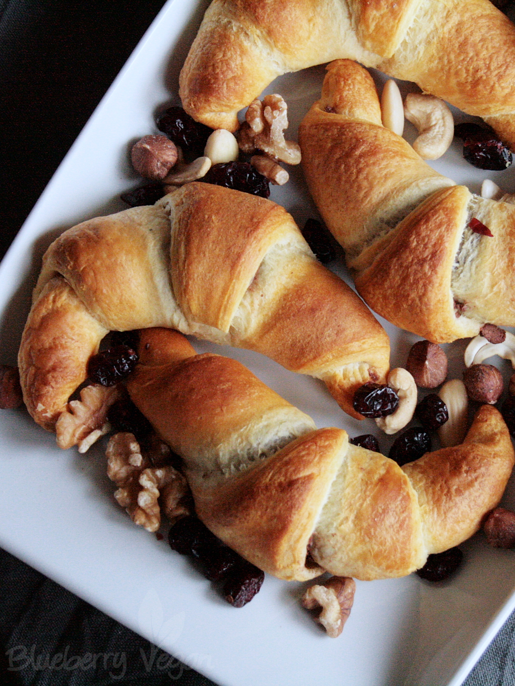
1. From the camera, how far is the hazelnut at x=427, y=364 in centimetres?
28.5
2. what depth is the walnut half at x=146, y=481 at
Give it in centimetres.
27.4
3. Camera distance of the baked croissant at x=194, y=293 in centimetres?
27.1
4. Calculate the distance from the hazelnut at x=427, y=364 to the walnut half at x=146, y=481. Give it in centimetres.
9.6
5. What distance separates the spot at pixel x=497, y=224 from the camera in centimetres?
27.4
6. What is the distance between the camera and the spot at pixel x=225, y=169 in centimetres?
29.0
